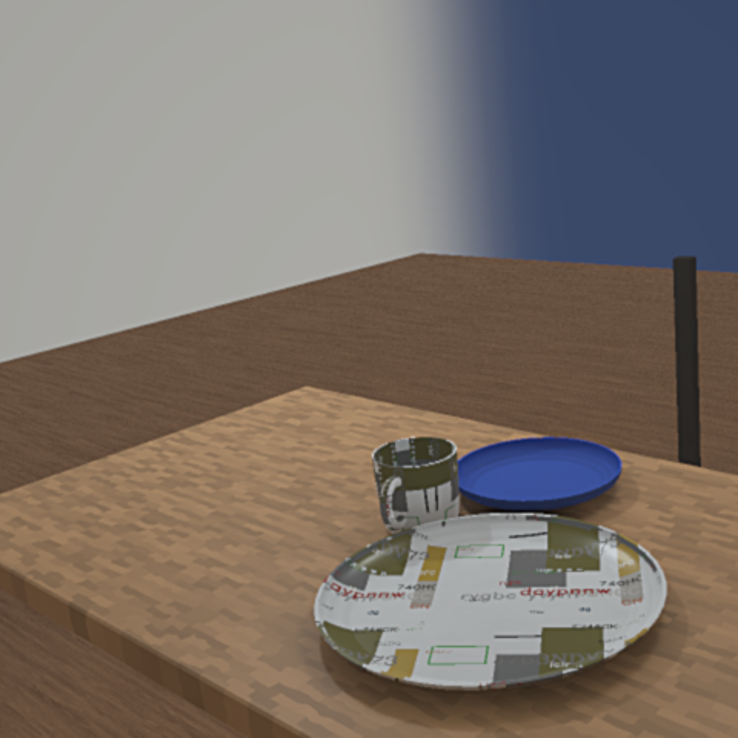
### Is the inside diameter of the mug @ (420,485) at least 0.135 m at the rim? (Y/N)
N

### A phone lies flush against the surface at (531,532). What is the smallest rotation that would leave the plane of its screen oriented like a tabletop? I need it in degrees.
approx. 23 deg

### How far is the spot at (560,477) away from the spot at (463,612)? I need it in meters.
approx. 0.265 m

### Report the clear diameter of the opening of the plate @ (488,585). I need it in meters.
approx. 0.254 m

